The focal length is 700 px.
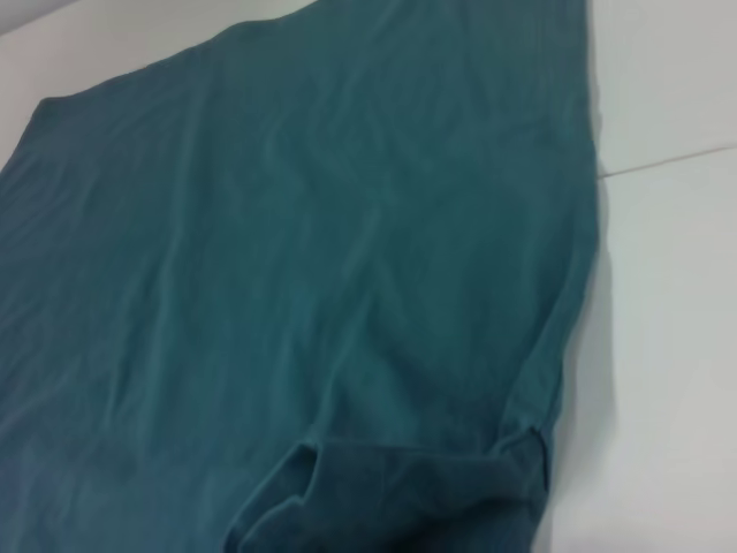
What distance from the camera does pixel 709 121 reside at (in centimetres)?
31.3

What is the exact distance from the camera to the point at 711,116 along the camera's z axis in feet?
1.034

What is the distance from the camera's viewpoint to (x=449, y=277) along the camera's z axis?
12.39 inches

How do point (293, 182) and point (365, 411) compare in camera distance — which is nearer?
point (365, 411)

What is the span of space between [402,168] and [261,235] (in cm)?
8.9

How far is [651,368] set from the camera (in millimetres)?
248

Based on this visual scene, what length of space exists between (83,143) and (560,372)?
0.496 meters

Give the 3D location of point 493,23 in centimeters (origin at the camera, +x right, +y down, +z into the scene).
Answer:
(7.5, -16.2, 44.6)

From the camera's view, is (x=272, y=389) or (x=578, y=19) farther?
(x=578, y=19)

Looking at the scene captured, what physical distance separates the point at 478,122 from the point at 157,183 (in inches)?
9.50

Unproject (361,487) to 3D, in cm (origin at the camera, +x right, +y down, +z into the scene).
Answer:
(-0.5, 6.7, 22.5)

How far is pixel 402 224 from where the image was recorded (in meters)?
0.355

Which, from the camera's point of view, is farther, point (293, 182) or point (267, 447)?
point (293, 182)

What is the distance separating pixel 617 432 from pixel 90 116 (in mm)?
564

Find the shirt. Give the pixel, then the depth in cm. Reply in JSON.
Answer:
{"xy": [323, 230], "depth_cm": 38.1}

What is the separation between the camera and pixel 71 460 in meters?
0.344

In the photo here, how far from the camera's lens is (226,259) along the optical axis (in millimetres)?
401

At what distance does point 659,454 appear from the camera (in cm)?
22.7
